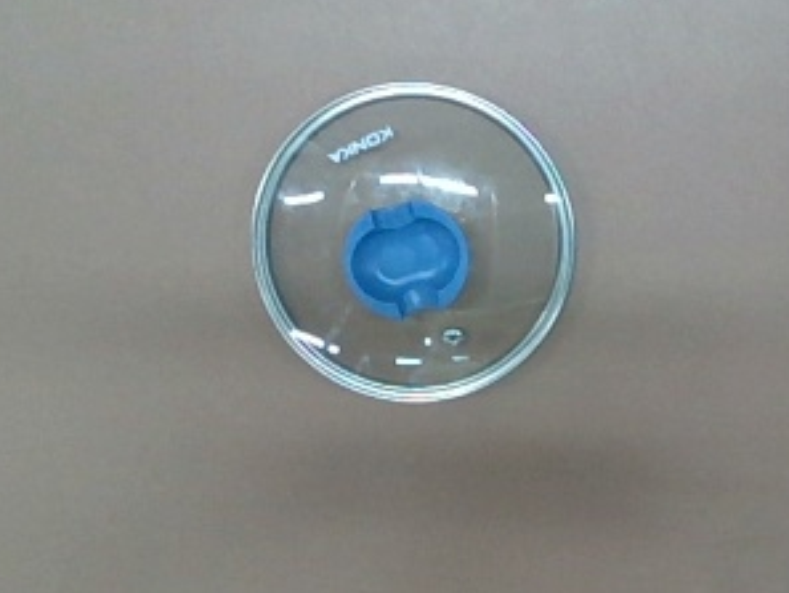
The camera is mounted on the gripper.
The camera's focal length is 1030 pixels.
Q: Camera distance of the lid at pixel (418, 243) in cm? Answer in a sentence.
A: Its depth is about 50.3 centimetres.
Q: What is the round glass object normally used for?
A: covering a pot or pan
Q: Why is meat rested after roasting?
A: so it keeps its juices
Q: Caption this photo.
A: A round, clear item with a blue centre sits alone on a plain surface.
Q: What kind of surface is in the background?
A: a plain, brownish-grey surface
